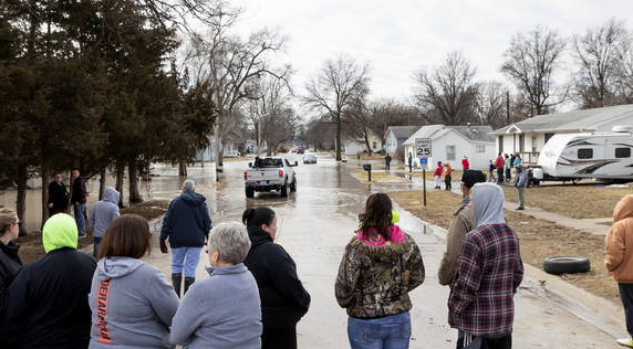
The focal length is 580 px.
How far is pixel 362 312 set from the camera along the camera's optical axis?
391cm

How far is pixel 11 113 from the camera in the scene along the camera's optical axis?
1071 cm

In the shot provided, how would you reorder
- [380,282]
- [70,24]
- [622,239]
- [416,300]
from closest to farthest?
1. [380,282]
2. [622,239]
3. [416,300]
4. [70,24]

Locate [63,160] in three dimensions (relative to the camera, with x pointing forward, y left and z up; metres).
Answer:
(14.39, 6.49, 0.35)

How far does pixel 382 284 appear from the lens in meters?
3.90

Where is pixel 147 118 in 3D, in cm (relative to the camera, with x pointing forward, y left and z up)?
(2028, 606, 199)

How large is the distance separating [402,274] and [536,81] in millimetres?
77881

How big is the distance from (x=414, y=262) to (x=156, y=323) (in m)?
1.81

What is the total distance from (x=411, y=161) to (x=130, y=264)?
43.2 meters

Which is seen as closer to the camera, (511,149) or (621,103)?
(511,149)

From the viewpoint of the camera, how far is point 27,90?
1102 cm

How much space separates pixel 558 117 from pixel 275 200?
29484 millimetres

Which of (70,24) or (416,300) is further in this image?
(70,24)

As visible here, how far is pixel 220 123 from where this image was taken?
53.1 meters

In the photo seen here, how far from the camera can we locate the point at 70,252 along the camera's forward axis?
336 centimetres

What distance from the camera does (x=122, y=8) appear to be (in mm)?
10700

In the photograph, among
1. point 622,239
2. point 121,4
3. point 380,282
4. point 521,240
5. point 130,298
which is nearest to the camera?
point 130,298

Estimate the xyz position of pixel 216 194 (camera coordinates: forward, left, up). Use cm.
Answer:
(2865, 507, -103)

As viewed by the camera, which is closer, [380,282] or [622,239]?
[380,282]

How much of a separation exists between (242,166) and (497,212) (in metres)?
66.8

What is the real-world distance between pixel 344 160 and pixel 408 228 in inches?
2528

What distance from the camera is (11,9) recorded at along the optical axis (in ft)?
42.7

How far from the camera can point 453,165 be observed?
53262mm
